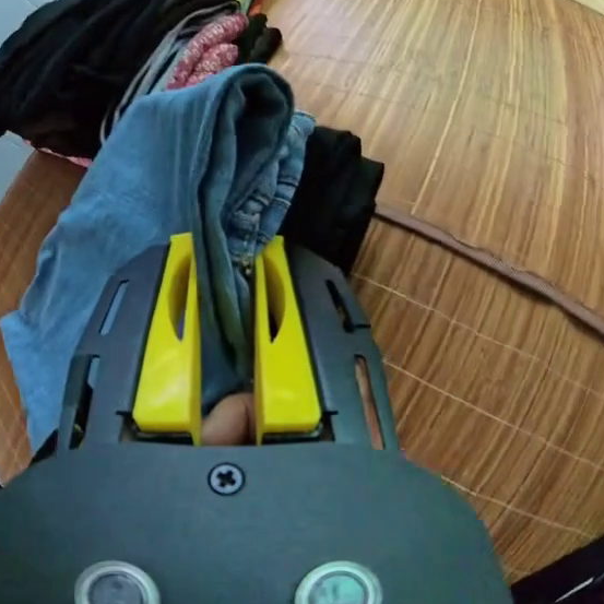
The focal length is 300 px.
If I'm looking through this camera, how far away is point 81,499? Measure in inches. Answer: 1.6 inches
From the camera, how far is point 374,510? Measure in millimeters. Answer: 49 millimeters
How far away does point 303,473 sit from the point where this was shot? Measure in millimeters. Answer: 52 millimeters
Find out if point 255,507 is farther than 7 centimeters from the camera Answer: No
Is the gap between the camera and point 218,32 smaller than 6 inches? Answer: No
